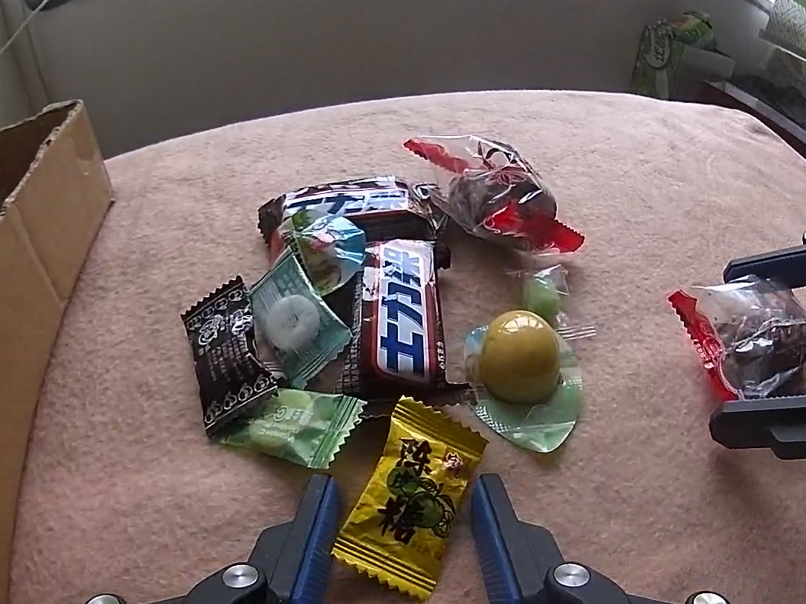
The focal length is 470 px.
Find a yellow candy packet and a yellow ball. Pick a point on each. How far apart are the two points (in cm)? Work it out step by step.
Yellow candy packet: at (396, 532), depth: about 11.3 cm
Yellow ball: at (519, 360), depth: about 13.9 cm
Offset in the image plane: about 5.7 cm
Depth offset = 13.9 - 11.3 = 2.6 cm
Distance = sqrt(offset in the image plane^2 + depth offset^2) = sqrt(5.7^2 + 2.6^2) = 6.3 cm
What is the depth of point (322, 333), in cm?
14.6
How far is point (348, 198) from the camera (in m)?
0.181
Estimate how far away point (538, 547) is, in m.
0.087
